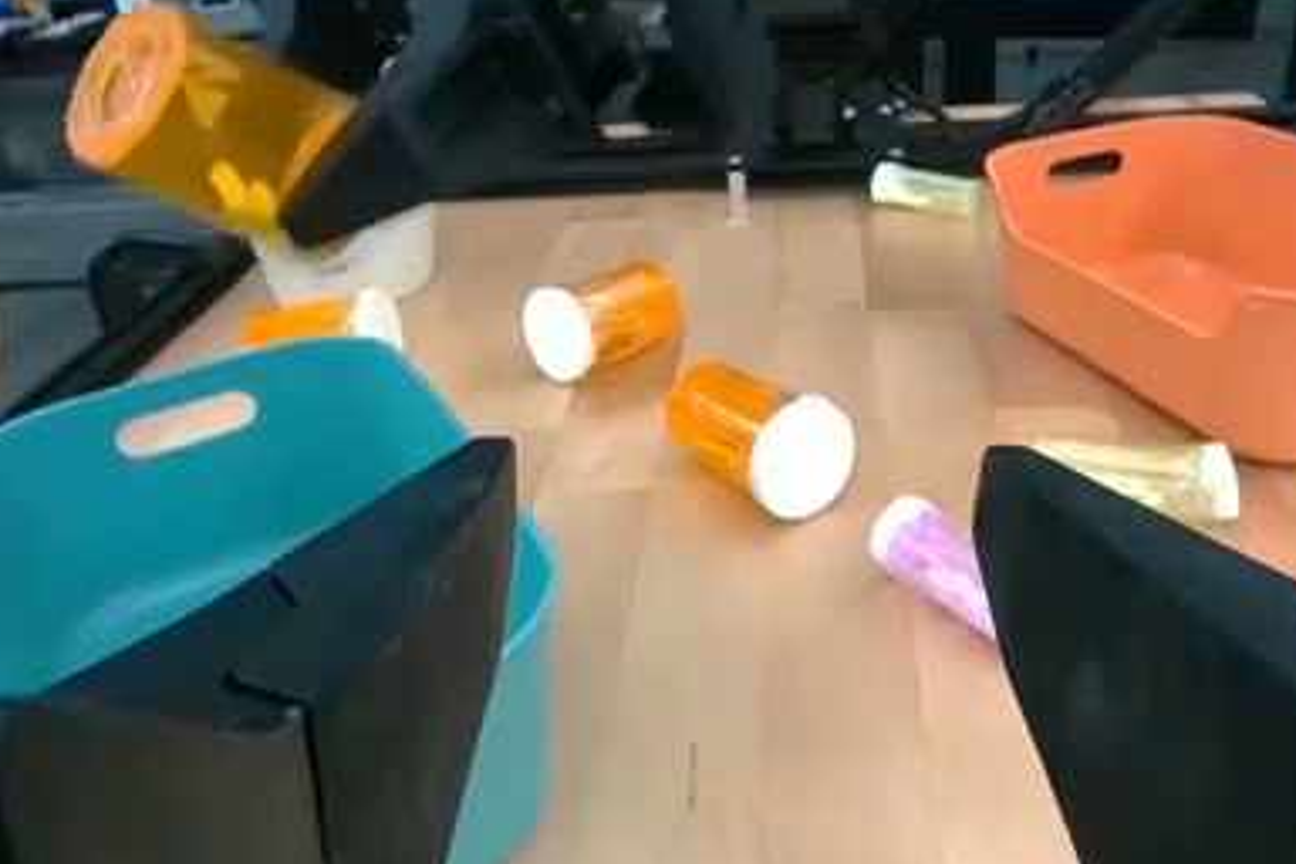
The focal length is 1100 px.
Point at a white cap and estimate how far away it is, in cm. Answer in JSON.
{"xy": [804, 437], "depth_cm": 42.2}
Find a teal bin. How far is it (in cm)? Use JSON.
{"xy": [116, 538], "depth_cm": 39.6}
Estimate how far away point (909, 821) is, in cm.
29.8
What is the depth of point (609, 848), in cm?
29.9
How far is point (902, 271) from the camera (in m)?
0.635
